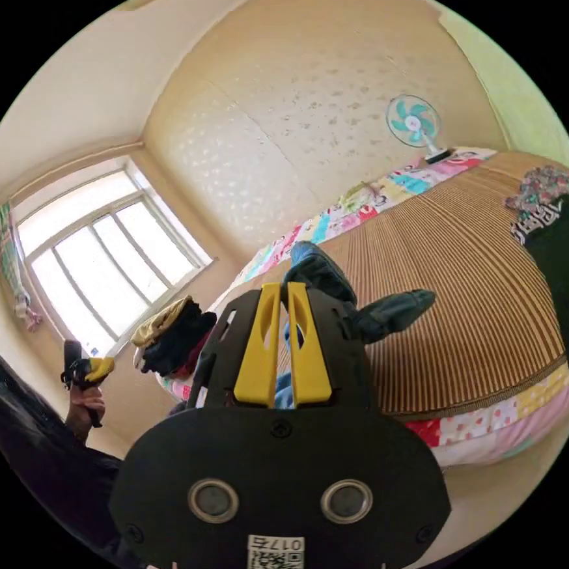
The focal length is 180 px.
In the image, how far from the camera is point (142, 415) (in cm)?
104.0

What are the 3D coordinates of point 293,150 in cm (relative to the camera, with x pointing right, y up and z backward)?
(8.0, 113.5, -131.5)

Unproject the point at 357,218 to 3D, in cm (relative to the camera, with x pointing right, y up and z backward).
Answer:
(39.3, 35.3, -90.0)

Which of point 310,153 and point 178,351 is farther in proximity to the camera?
point 310,153

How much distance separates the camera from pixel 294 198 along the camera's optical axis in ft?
5.144

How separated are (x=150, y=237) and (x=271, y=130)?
1.695 m

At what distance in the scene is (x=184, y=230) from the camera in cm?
187.3

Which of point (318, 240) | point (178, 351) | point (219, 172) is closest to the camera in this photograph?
point (178, 351)

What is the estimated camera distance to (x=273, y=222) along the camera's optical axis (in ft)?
5.882

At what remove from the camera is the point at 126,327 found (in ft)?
4.215

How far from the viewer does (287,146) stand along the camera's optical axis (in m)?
1.307

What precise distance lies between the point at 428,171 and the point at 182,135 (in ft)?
7.641

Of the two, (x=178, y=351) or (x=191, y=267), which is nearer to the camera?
(x=178, y=351)

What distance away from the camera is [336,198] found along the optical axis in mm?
1441

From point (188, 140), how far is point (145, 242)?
4.043ft

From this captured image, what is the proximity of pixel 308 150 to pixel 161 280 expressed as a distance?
1.878m

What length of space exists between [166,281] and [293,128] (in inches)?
74.88

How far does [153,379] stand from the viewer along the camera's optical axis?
124.9cm

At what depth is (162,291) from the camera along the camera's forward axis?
5.430ft

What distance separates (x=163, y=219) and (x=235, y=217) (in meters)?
0.925

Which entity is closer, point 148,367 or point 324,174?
point 148,367

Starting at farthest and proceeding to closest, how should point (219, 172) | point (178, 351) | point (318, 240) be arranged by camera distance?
point (219, 172), point (318, 240), point (178, 351)

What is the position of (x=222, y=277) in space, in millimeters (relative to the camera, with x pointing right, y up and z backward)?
(-718, 88, -2035)
